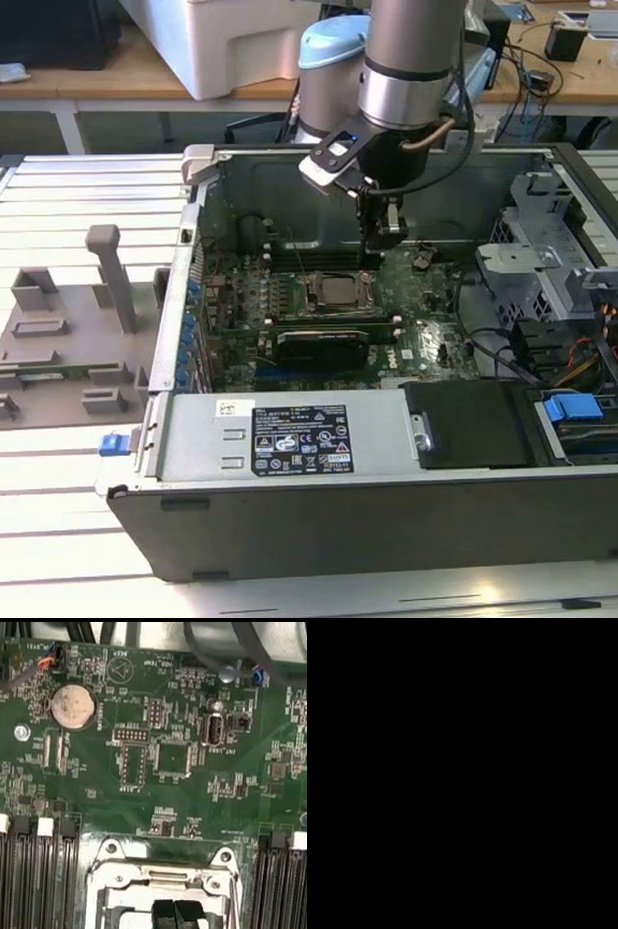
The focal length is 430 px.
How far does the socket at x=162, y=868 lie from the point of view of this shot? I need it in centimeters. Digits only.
20.6
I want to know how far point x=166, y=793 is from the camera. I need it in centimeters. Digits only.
20.8
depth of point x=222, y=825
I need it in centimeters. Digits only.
21.1
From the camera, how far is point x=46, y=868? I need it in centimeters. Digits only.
20.8
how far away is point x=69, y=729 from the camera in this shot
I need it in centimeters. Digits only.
20.2
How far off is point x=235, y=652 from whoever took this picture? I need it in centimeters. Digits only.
21.0
